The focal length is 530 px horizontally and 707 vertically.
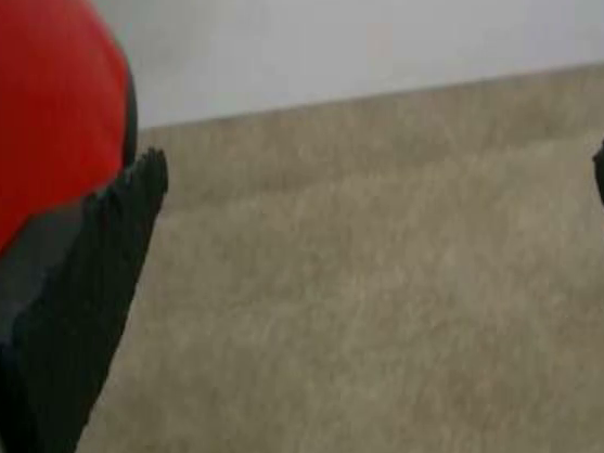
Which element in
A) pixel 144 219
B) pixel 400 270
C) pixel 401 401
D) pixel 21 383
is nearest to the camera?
pixel 21 383

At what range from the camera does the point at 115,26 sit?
0.565 m

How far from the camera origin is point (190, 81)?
2.036ft

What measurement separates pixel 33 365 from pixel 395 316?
46.3 centimetres

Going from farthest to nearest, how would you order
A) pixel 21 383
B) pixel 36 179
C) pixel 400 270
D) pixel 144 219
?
pixel 400 270 > pixel 36 179 > pixel 144 219 > pixel 21 383

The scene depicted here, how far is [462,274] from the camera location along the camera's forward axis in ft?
1.813

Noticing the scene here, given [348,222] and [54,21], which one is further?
[348,222]

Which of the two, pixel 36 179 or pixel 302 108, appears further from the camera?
pixel 302 108

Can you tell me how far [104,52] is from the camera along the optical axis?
0.293 meters

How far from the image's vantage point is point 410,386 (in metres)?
0.484

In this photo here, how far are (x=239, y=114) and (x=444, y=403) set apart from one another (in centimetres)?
35.6

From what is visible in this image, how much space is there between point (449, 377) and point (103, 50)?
36.2cm

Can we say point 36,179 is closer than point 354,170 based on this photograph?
Yes

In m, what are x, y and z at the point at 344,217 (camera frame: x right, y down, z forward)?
(0.047, -0.008, 0.580)

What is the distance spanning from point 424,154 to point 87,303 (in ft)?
1.931

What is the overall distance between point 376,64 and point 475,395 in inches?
13.42

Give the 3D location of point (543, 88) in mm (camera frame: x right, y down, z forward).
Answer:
(354, -152, 739)

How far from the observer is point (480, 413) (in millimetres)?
475

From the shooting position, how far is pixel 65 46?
248 mm

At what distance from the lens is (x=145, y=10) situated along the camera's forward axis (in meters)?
0.563

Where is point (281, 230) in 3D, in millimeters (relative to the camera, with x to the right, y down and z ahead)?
(-21, 2, 565)

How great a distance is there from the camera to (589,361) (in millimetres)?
508

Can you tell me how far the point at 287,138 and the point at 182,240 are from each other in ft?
0.535
